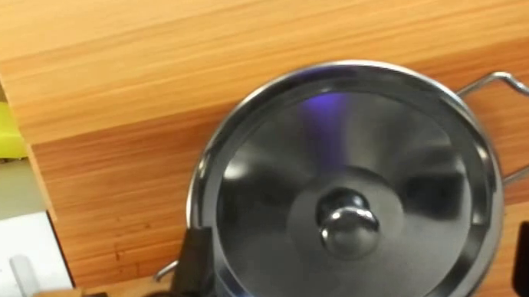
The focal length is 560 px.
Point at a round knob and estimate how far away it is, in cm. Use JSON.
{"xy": [349, 222], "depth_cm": 18.3}
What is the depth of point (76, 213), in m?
0.21
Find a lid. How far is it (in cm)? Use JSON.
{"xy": [349, 189], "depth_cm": 18.5}
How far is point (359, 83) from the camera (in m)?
0.17
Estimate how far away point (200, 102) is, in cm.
19.7
